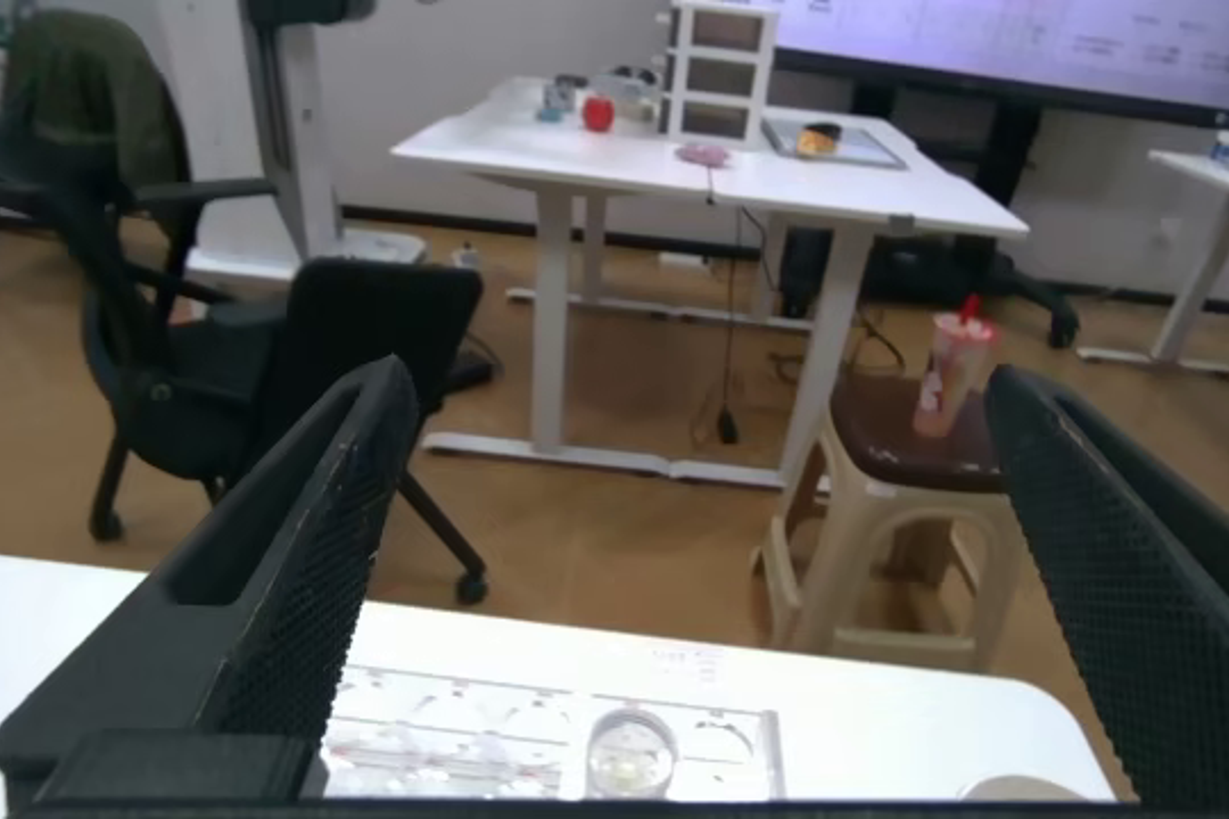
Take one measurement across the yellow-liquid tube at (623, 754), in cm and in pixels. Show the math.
Physical size ≈ 3.5 cm
Edges: (588, 754), (677, 754)
Size in pixels = 677 - 588 = 89 px
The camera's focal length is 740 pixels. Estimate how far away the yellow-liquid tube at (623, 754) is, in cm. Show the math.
Depth = focal length · physical size / size in pixels = 740 · 3.5 / 89 = 29.1 cm
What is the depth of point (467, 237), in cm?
307.6
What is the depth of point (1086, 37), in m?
2.359
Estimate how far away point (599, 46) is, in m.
2.741
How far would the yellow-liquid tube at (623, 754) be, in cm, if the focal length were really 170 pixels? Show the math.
Depth = focal length · physical size / size in pixels = 170 · 3.5 / 89 = 6.7 cm
